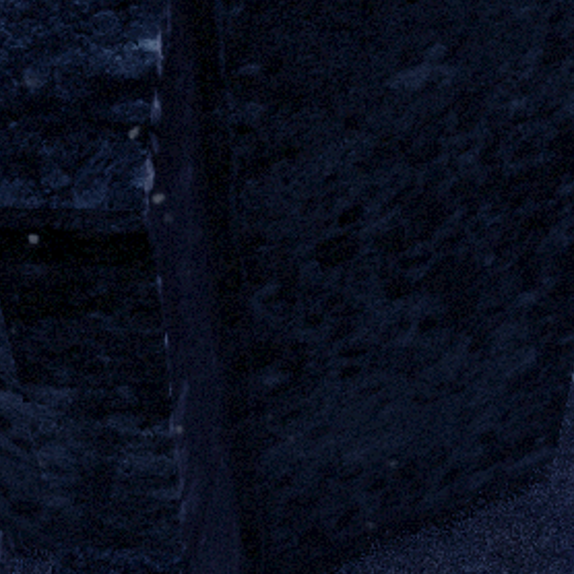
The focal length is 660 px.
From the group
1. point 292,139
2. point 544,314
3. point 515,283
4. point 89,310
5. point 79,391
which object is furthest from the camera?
point 544,314

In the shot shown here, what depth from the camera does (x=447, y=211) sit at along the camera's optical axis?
4111 millimetres

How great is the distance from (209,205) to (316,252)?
0.76 metres

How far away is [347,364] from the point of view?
4.33 metres

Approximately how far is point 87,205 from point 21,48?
697mm

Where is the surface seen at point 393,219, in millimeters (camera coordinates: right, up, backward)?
(630, 409, -3946)

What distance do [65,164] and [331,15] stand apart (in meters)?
1.63

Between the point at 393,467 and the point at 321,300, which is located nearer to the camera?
the point at 321,300

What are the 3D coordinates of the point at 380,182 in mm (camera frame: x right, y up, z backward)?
(534, 606, -3777)

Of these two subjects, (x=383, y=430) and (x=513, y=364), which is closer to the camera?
(x=383, y=430)

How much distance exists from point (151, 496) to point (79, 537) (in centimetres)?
49

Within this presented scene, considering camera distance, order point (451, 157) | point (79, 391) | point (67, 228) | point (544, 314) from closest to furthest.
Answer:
point (67, 228) < point (79, 391) < point (451, 157) < point (544, 314)

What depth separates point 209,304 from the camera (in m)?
3.37

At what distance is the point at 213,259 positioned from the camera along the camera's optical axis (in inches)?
137

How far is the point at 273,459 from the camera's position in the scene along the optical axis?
14.5ft

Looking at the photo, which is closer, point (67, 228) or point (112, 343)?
point (67, 228)

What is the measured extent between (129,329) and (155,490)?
0.81 metres

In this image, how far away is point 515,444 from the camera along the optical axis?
568cm

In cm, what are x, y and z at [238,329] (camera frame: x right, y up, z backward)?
(-28, -23, -380)

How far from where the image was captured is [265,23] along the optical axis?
3043mm

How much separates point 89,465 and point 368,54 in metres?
2.39

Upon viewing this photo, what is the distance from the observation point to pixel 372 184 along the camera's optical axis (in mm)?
3757

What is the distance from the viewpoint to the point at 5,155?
226cm
